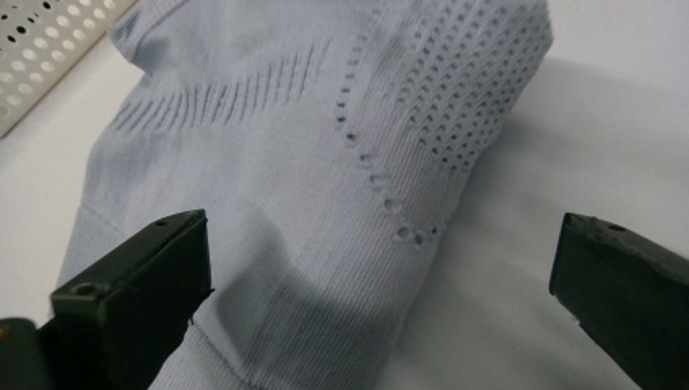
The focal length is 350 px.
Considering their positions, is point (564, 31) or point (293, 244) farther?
point (564, 31)

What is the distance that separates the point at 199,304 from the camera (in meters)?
0.09

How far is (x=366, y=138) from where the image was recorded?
0.275ft

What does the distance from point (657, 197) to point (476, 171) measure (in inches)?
2.08

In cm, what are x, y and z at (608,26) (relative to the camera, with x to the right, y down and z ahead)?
(10.3, -6.6, 13.6)

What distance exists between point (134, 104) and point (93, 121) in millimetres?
169

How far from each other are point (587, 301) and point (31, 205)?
0.34 meters

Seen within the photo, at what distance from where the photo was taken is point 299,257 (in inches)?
3.42

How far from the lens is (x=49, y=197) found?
0.828 feet

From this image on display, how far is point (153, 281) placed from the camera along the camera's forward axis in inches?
2.60

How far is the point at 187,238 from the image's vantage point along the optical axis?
0.256 ft

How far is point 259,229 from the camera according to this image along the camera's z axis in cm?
9.9

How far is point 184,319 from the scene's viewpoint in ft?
0.25

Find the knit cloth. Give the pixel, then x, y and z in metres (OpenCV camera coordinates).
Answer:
[325, 163], at (-0.004, -0.008, 0.089)

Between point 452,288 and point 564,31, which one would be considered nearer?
point 452,288

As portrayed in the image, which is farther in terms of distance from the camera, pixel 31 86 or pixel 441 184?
pixel 31 86

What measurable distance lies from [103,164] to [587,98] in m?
0.20

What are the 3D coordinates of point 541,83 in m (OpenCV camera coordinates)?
(0.078, -0.044, 0.137)
